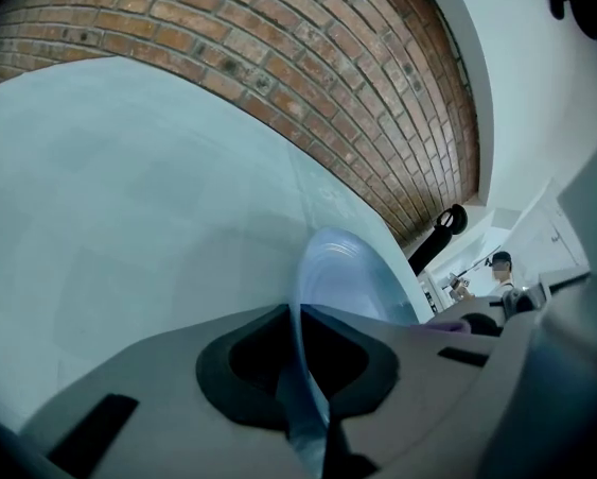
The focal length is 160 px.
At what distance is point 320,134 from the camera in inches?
17.13

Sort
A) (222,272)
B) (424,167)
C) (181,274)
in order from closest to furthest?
(181,274) → (222,272) → (424,167)

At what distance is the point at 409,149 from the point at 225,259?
0.748 metres

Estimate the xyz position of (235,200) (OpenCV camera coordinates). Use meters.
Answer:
(-0.065, -0.040, 0.156)

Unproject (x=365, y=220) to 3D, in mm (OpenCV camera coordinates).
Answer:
(203, -56, 464)

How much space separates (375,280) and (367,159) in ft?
1.644

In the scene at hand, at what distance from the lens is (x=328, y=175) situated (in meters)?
0.480

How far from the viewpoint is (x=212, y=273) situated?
103mm

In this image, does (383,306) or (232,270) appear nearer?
(232,270)

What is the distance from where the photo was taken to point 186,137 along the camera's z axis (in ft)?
0.490

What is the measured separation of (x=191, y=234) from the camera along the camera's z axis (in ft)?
0.347

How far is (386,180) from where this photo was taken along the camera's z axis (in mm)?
626

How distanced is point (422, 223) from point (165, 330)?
4.401 feet

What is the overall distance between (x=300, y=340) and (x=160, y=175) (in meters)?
0.175

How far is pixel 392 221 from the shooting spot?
2.905ft

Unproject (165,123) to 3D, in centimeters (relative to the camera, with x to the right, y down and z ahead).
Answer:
(-16.8, -14.4, 13.5)

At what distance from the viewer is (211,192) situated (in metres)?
0.138

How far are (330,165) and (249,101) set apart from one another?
33.3 centimetres

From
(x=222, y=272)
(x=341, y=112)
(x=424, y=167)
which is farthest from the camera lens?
(x=424, y=167)

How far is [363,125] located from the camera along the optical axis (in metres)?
0.427

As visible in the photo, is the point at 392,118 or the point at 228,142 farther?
the point at 392,118

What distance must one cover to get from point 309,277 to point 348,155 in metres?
0.519
